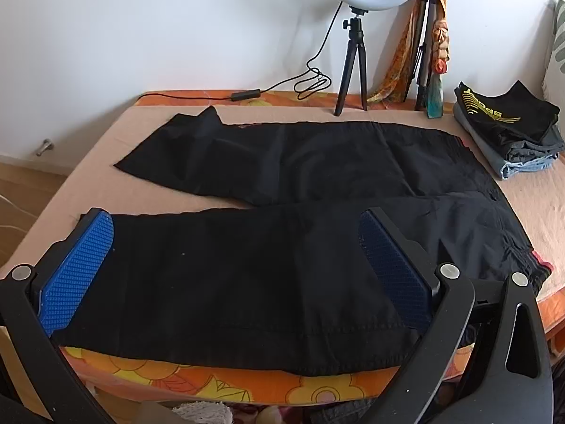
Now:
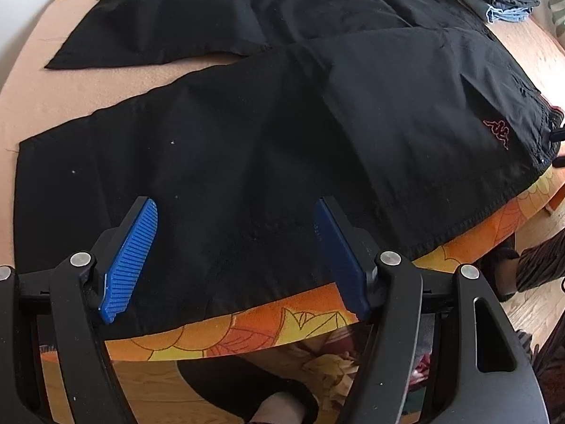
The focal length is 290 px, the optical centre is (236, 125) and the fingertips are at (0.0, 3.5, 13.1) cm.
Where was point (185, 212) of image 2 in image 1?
[173, 298]
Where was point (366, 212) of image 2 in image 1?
[292, 333]
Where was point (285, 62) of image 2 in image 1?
[277, 218]
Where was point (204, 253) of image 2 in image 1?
[175, 324]
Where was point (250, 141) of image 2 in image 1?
[232, 267]
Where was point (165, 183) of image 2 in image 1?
[168, 277]
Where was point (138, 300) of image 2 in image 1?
[124, 336]
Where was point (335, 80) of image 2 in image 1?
[309, 238]
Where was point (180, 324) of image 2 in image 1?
[144, 358]
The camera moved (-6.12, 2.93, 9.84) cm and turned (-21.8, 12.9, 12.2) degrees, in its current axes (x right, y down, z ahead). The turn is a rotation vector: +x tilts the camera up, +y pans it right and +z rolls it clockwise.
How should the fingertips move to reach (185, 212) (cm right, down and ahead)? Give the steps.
In image 1: (173, 298)
Lens distortion: significant, but it mostly cancels in the depth
Corrected for the turn = (173, 298) rotated by (21.8, -12.9, -12.2) degrees = (139, 192)
Shift in x = 139 − 185 = -46 px
Pixels from centre = 139 − 236 = -97 px
Depth = (focal length × move right − pixels from centre × move ahead) / shift = (290 × (-6.12) − (-97) × 9.84) / (-46) = (-1774.8 − (-954.48)) / (-46) = -820.32 / (-46) = 17.8 cm
Right of the camera ≈ -3.2 cm
Down from the camera ≈ 5.6 cm
From the fingertips = (right, down, depth) − fingertips = (-3.2, 5.6, 17.8) − (0.0, 3.5, 13.1) = (-3.2, 2.1, 4.7) cm
Would the fingertips close on that exact spot? no
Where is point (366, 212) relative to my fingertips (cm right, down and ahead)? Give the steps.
In image 1: (292, 333)
Lens distortion: too large to triangulate
Depth ≈ 17.4 cm
Right of the camera ≈ 8.7 cm
Down from the camera ≈ 5.8 cm
From the fingertips = (right, down, depth) − fingertips = (8.7, 5.8, 17.4) − (0.0, 3.5, 13.1) = (8.7, 2.3, 4.3) cm
Would the fingertips close on that exact spot? no
